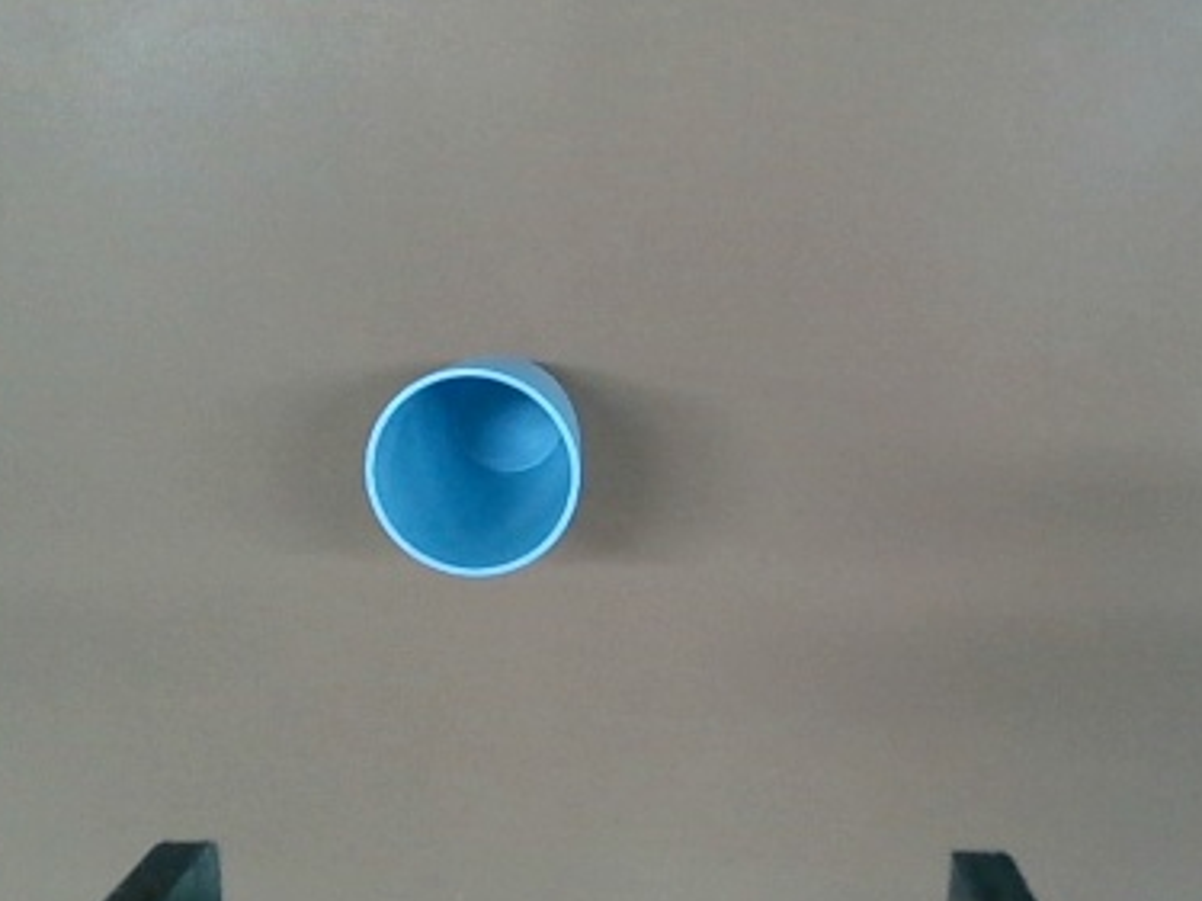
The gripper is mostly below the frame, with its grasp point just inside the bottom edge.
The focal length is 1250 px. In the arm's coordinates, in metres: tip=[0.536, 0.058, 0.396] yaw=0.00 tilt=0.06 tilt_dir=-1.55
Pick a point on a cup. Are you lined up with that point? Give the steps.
Cup: pixel (472, 460)
Spot straight below the gripper: (643, 410)
Error right in the image ≈ -0.076 m
Error up in the image ≈ -0.020 m
Image right, in the arm's axes = (cos(yaw), sin(yaw)) = (cos(0.00), sin(0.00)) = (1.000, 0.000)
Image up, in the arm's axes = (-sin(yaw), cos(yaw)) = (0.000, 1.000)
Move = error right * image right + error up * image up = -0.076 * (1.000, 0.000) + (-0.020) * (0.000, 1.000) = (-0.076, -0.020) m
New position = tip + move = (0.536, 0.058) + (-0.076, -0.020) = (0.460, 0.038) m
Length of the move = sqrt((-0.076)^2 + (-0.020)^2) = 0.079 m
Lined up (within 0.02 m)? 0.079 >= 0.02, so no
